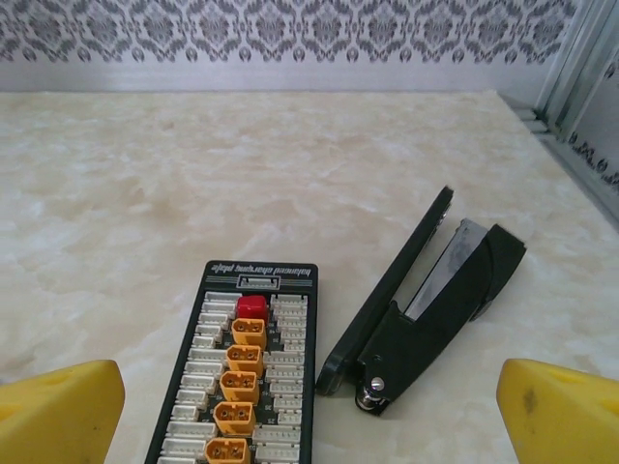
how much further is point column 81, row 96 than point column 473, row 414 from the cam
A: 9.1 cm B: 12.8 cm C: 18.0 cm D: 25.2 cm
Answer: D: 25.2 cm
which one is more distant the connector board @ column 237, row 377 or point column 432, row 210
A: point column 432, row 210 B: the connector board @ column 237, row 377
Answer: A: point column 432, row 210
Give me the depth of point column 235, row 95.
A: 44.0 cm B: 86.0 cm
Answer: A: 44.0 cm
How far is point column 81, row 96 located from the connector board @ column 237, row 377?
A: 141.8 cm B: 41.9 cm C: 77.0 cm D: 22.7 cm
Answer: B: 41.9 cm
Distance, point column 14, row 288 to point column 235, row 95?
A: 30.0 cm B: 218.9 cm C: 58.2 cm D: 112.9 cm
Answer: A: 30.0 cm
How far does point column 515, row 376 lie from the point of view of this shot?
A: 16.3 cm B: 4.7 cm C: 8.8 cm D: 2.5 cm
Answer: C: 8.8 cm
